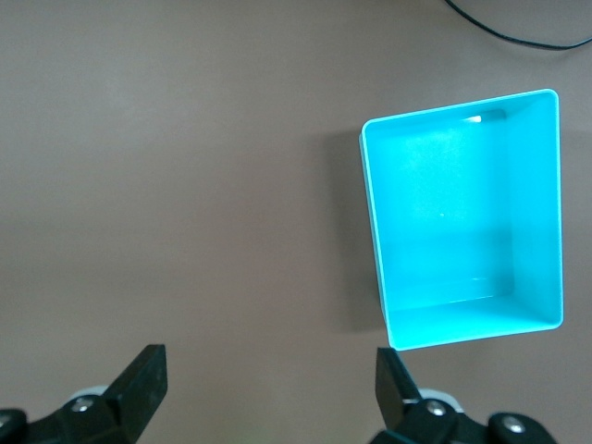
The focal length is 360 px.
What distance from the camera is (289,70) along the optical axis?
52.6 cm

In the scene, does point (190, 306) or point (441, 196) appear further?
point (190, 306)

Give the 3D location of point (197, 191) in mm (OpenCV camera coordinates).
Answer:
(-159, -51, 565)

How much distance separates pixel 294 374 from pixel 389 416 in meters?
0.544

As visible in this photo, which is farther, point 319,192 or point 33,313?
point 33,313

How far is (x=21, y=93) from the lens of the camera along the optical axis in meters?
0.541

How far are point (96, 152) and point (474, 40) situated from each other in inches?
23.27

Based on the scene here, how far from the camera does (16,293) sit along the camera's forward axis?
0.607 meters

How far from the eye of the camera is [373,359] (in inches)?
24.40

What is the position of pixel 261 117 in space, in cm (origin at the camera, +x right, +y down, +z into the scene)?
(-5.6, -15.9, 54.0)

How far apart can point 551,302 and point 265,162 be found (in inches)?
18.15

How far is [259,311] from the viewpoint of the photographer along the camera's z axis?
605 mm

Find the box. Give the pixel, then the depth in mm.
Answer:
[462, 326], 524 mm

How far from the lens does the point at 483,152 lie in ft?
1.781

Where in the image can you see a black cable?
(515, 41)

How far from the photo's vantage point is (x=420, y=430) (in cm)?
9.4

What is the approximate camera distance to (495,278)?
1.917 ft

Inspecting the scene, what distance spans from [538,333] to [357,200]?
1.278 feet

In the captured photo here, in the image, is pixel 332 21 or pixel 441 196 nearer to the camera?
pixel 332 21
